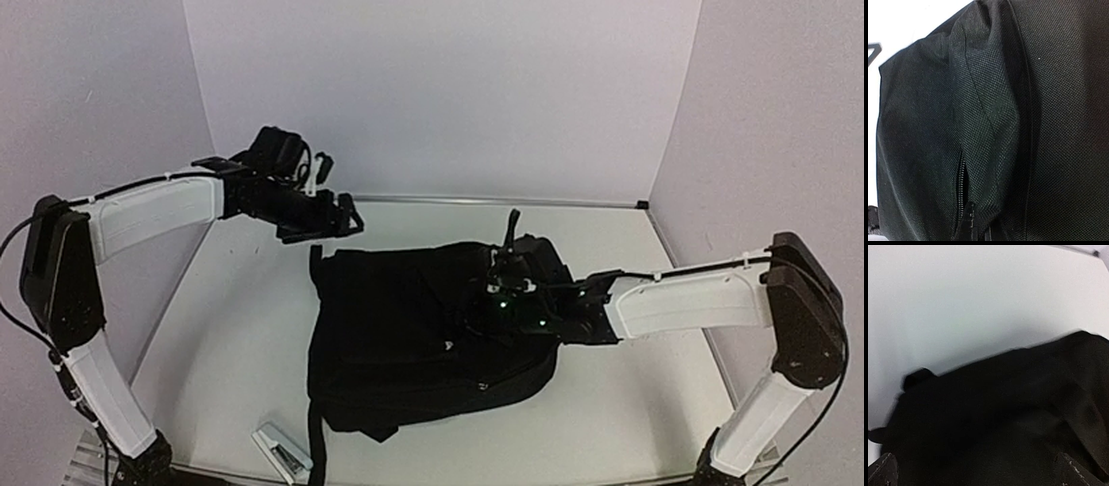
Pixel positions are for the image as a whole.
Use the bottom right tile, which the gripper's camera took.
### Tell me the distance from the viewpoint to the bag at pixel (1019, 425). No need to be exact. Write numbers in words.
Seventeen centimetres.

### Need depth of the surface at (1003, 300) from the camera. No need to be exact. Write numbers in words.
Thirty-five centimetres.

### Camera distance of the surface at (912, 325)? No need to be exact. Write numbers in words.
Twenty-eight centimetres.

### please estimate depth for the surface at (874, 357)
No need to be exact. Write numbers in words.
Twenty-four centimetres.

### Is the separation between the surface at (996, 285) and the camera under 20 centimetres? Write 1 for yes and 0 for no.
0

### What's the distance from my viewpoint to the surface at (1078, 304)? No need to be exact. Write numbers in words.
Forty-five centimetres.

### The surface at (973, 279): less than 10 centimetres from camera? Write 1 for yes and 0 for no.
0

